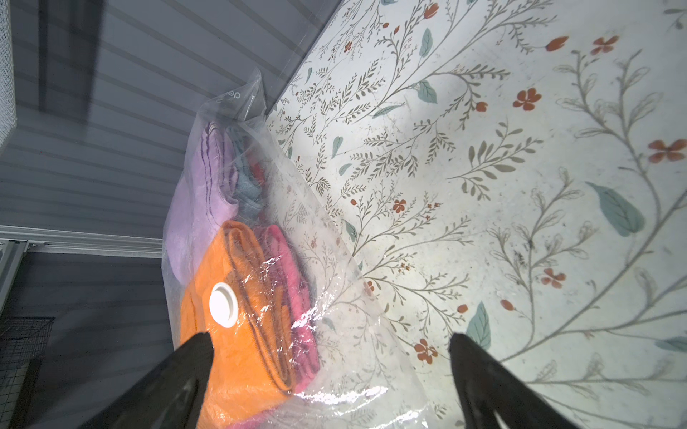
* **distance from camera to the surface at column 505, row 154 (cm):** 19
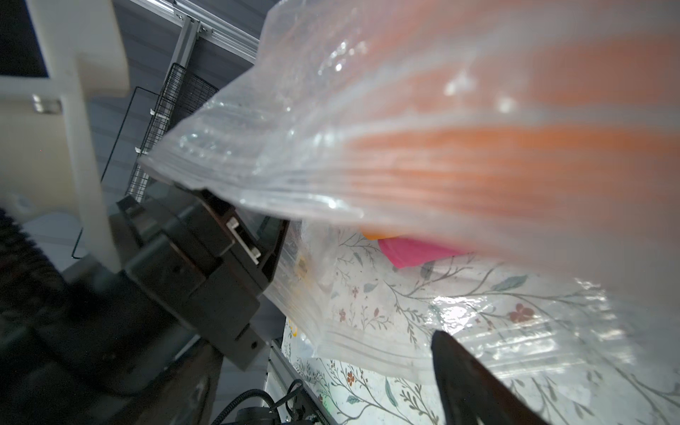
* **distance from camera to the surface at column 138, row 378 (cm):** 9
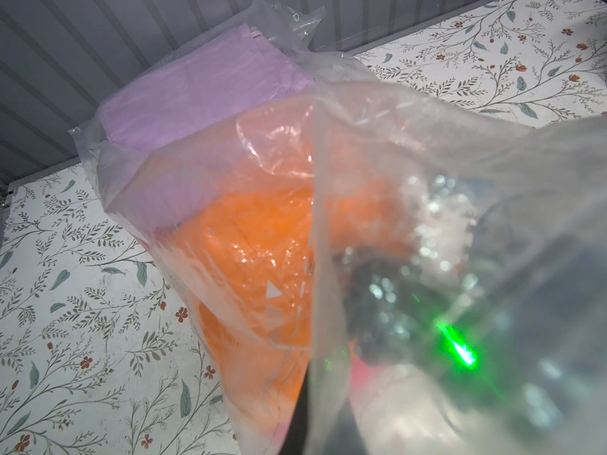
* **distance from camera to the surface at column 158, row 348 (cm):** 33
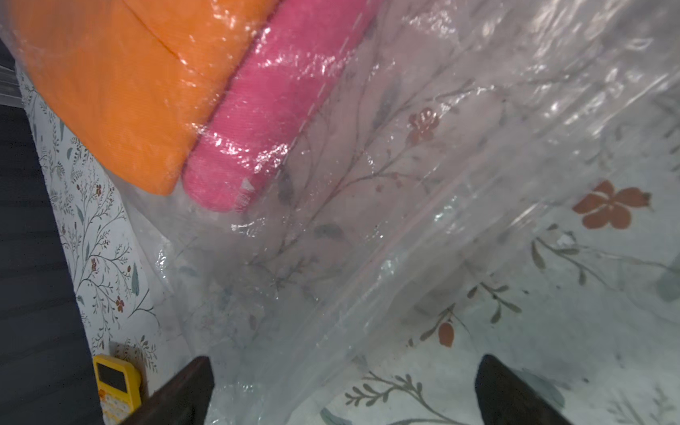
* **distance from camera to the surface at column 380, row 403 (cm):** 14
